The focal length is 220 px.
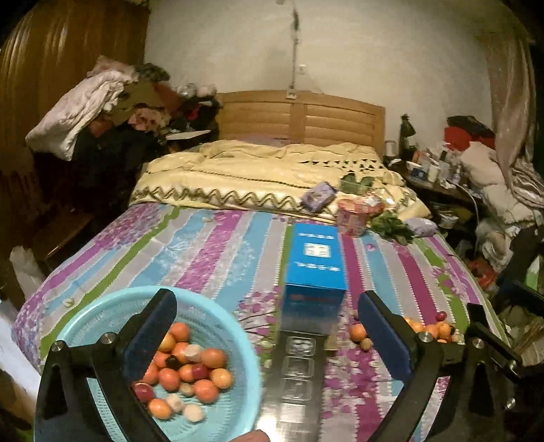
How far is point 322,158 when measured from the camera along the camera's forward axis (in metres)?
1.297

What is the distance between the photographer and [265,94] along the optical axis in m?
1.589

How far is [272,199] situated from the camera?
2.723ft

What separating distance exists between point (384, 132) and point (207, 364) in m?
1.940

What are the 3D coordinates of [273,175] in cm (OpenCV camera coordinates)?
(0.6, -21.7, 102.1)

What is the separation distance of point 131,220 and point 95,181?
0.485 meters

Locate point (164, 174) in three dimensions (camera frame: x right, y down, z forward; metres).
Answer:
(-0.528, -0.237, 0.967)

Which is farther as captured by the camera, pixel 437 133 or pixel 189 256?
pixel 437 133

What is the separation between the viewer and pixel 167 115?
4.145 ft

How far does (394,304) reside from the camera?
17.46 inches

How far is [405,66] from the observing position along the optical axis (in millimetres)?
1266

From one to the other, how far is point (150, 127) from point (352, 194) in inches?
49.98

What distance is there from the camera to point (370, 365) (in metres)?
0.312

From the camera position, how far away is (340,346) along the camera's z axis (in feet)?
1.139

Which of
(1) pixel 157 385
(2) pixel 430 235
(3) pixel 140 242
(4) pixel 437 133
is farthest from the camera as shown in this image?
(4) pixel 437 133

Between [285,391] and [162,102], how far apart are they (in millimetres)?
1662

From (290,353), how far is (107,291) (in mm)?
473

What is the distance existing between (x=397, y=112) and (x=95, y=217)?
231.9 centimetres

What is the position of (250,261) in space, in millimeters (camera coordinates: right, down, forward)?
(-58, 110, 582)

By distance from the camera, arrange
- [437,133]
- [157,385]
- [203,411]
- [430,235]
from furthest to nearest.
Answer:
[437,133], [430,235], [157,385], [203,411]

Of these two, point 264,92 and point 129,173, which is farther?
point 264,92

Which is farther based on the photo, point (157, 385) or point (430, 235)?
point (430, 235)

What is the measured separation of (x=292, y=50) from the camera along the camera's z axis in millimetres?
1390
